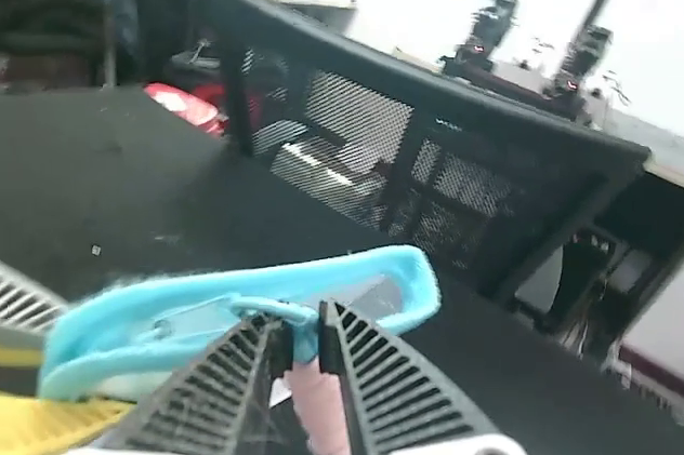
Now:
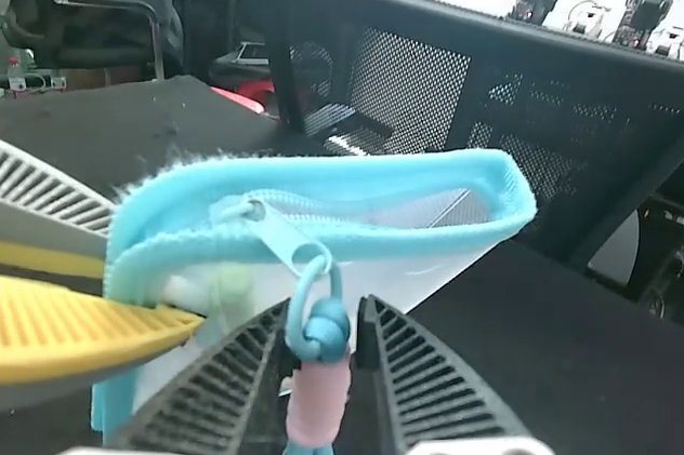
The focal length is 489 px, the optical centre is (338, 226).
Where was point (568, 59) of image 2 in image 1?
[497, 120]
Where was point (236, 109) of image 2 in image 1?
[186, 128]
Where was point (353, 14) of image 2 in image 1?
[305, 52]
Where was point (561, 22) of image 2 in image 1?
[509, 56]
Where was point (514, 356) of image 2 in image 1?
hidden
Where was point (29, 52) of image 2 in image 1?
out of view
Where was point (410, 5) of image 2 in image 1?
[359, 53]
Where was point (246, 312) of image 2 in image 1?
hidden
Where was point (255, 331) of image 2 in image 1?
on the gripper
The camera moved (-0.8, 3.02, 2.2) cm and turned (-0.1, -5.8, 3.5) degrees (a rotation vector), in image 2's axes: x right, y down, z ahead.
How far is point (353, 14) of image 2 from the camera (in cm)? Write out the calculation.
Match in image 1: (305, 52)
Lens distortion: small
With the camera's turn undone = (305, 52) rotated by (0.1, 5.8, -3.5) degrees = (344, 52)
Disparity in y = 52 − 14 = 38 px
Pixels from centre = 52 − 226 = -174 px
Depth = (focal length × move down − pixels from centre × move ahead) / disparity = (489 × 3.02 − (-174) × 2.2) / 38 = (1476.78 − (-382.8)) / 38 = 1859.58 / 38 = 48.9 cm
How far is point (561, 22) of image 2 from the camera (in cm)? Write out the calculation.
Match in image 1: (509, 56)
Lens distortion: small
With the camera's turn undone = (509, 56) rotated by (0.1, 5.8, -3.5) degrees = (555, 36)
Disparity in y = 36 − 22 = 14 px
Pixels from centre = 36 − 226 = -190 px
Depth = (focal length × move down − pixels from centre × move ahead) / disparity = (489 × 3.02 − (-190) × 2.2) / 14 = (1476.78 − (-418)) / 14 = 1894.78 / 14 = 135.3 cm
